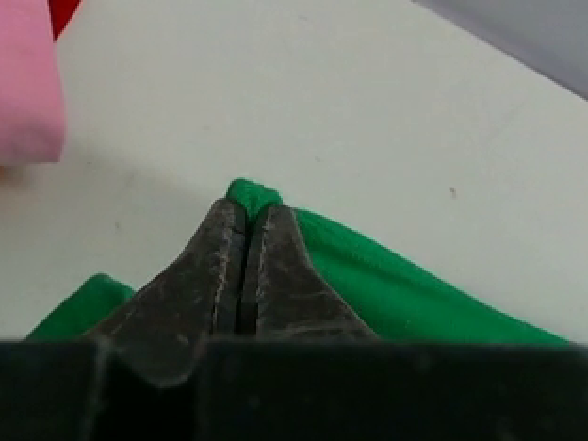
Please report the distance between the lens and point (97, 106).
about 53.4 centimetres
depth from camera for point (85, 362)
about 4.1 centimetres
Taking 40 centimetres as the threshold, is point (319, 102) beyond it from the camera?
yep
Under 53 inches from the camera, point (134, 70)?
yep
